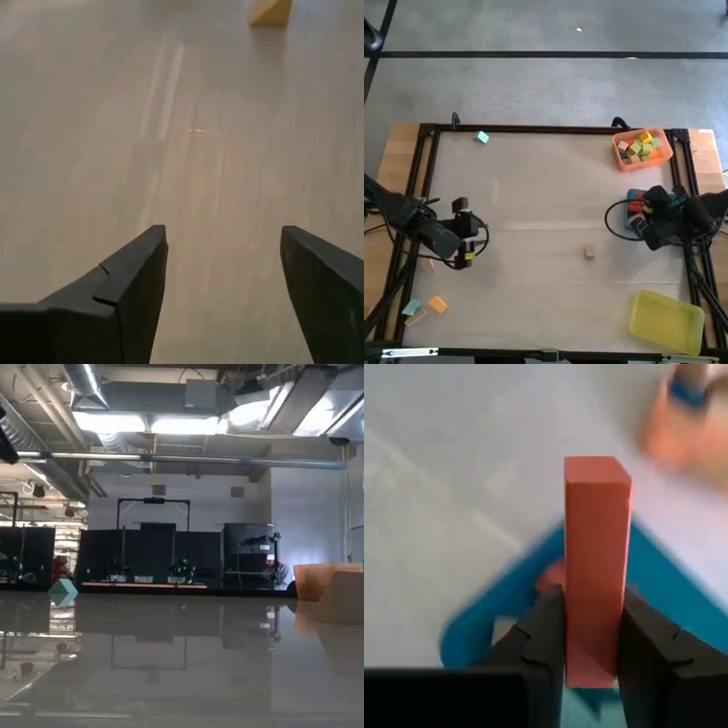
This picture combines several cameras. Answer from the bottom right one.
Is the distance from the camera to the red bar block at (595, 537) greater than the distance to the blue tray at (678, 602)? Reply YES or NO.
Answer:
NO
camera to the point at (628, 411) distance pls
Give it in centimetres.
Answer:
approximately 29.6 centimetres
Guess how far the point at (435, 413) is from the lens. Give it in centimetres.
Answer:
approximately 27.3 centimetres
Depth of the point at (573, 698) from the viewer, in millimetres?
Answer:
approximately 194 millimetres
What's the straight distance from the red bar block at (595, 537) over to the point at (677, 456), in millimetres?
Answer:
approximately 221 millimetres
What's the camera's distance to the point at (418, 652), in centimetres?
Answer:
approximately 22.0 centimetres
